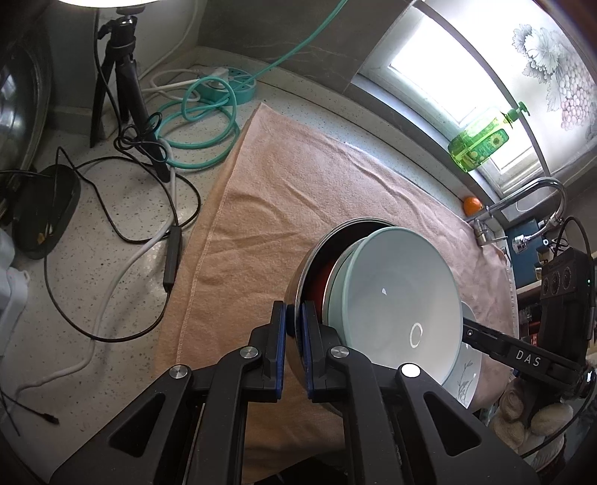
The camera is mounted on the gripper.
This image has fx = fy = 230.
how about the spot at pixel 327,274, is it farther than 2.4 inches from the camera yes
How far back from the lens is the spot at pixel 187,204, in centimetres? 24.9 centimetres
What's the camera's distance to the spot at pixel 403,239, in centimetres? 13.9 centimetres
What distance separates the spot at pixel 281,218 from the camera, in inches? 9.8 inches
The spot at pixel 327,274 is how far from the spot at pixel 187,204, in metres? 0.200 metres
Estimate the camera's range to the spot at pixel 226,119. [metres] 0.323 metres
